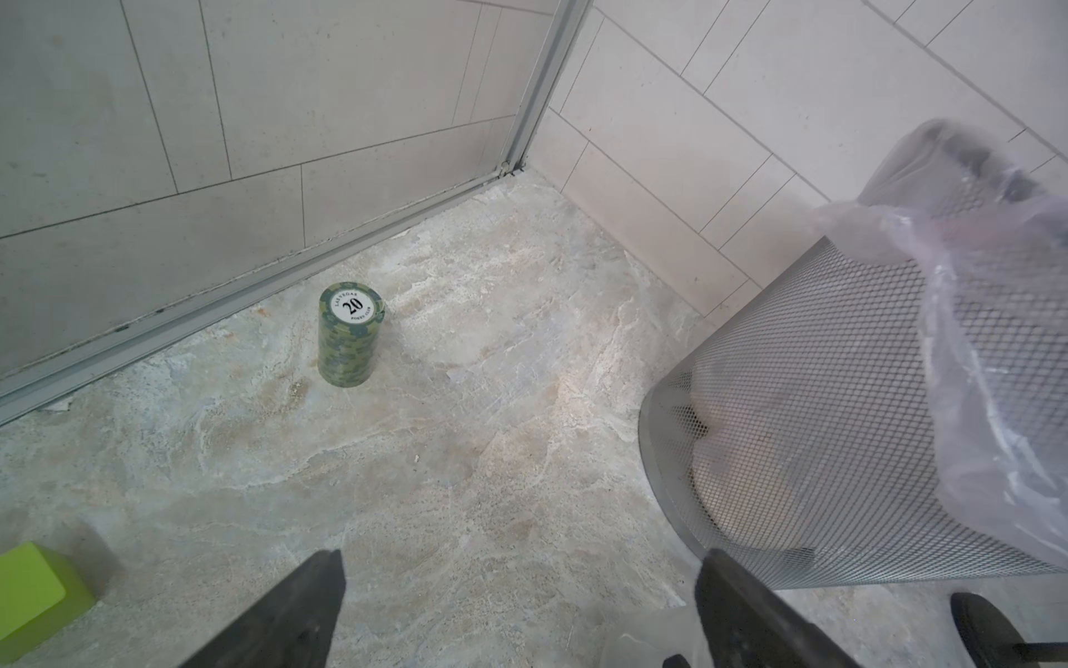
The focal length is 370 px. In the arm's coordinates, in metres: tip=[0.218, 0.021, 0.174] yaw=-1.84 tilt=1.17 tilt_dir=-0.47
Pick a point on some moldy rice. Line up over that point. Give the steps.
Moldy rice: pixel (745, 492)
Spot straight below the gripper: (395, 617)
Error right in the picture ~ 0.273 m
Error up in the picture ~ 0.088 m
Picture right, in the arm's axes = (cos(yaw), sin(yaw)) = (cos(-1.84), sin(-1.84)) = (-0.266, -0.964)
Picture up, in the arm's axes = (-sin(yaw), cos(yaw)) = (0.964, -0.266)
Move = error right * picture right + error up * picture up = 0.273 * (-0.266, -0.964) + 0.088 * (0.964, -0.266) = (0.012, -0.287) m
New position = tip + move = (0.218, 0.021) + (0.012, -0.287) = (0.230, -0.266) m
Length of the move = sqrt(0.012**2 + (-0.287)**2) = 0.287 m
Lined up before the move (within 0.02 m)? 0.287 >= 0.02, so no
